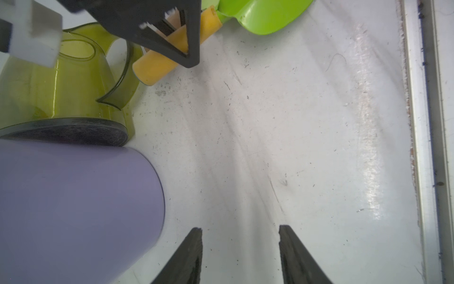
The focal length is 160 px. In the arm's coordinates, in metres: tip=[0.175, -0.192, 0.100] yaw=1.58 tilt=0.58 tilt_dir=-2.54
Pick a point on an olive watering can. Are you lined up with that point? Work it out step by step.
Olive watering can: pixel (63, 103)
Going straight down, the gripper lands at: (261, 191)
Offset right in the picture ≈ -0.195 m
Offset up in the picture ≈ 0.091 m
Picture right, in the arm's axes = (cos(yaw), sin(yaw)) = (cos(1.58), sin(1.58)) = (-0.009, 1.000)
Picture up, in the arm's axes = (-sin(yaw), cos(yaw)) = (-1.000, -0.009)
Move = offset right × picture right + offset up × picture up = -0.195 × (-0.009, 1.000) + 0.091 × (-1.000, -0.009) = (-0.089, -0.196) m
New position = tip + move = (0.175, -0.192) + (-0.089, -0.196) = (0.086, -0.388) m
Distance to move = √((-0.089)² + (-0.196)²) = 0.215 m
Lined up (within 0.02 m)? 0.215 ≥ 0.02, so no
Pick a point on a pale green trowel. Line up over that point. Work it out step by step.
Pale green trowel: pixel (264, 16)
Going straight down, the gripper lands at: (261, 191)
Offset right in the picture ≈ 0.008 m
Offset up in the picture ≈ 0.166 m
Picture right, in the arm's axes = (cos(yaw), sin(yaw)) = (cos(1.58), sin(1.58)) = (-0.009, 1.000)
Picture up, in the arm's axes = (-sin(yaw), cos(yaw)) = (-1.000, -0.009)
Move = offset right × picture right + offset up × picture up = 0.008 × (-0.009, 1.000) + 0.166 × (-1.000, -0.009) = (-0.166, 0.007) m
New position = tip + move = (0.175, -0.192) + (-0.166, 0.007) = (0.009, -0.185) m
Distance to move = √((-0.166)² + 0.007²) = 0.166 m
Lined up already (within 0.02 m)? 0.166 ≥ 0.02, so no
